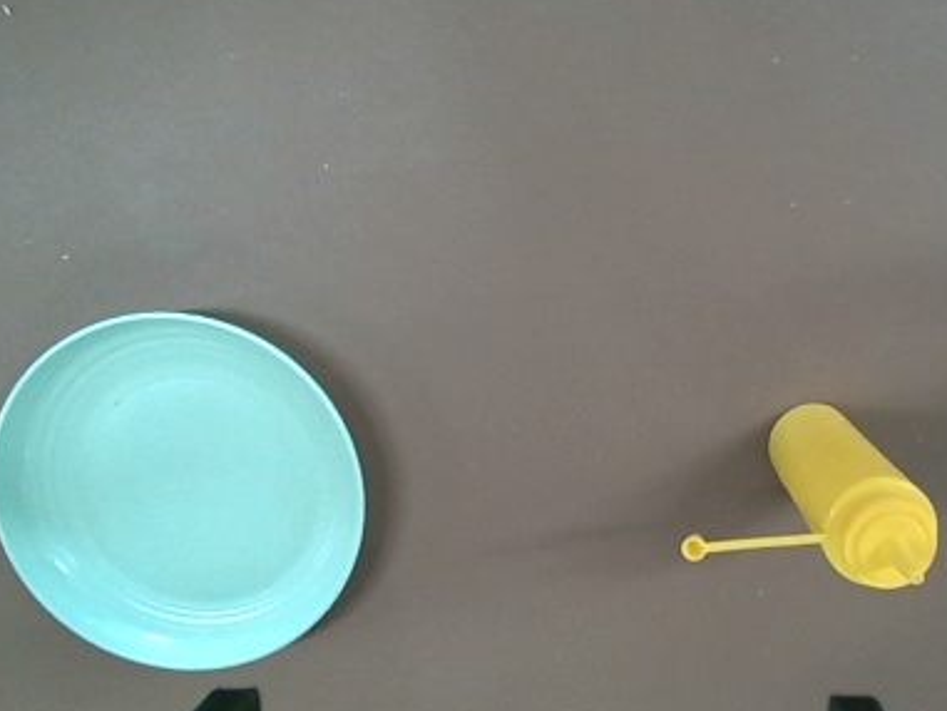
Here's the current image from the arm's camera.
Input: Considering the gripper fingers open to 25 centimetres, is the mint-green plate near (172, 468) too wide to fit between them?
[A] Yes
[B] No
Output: B
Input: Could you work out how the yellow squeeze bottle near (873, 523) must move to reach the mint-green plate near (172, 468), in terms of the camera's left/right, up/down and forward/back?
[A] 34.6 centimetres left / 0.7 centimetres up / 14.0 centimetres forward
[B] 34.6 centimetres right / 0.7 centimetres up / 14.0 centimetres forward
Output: A
